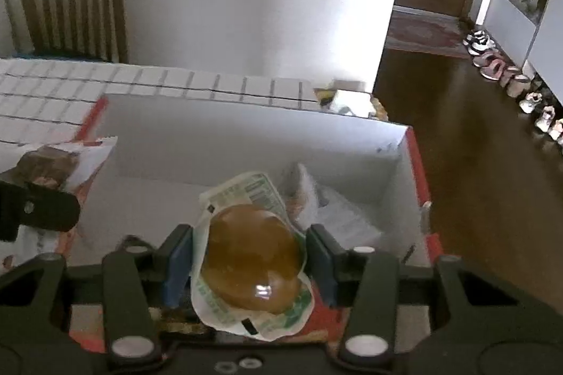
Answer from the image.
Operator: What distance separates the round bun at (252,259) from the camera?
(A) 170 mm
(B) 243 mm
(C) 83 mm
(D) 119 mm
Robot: D
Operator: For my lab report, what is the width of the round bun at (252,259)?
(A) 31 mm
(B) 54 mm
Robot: A
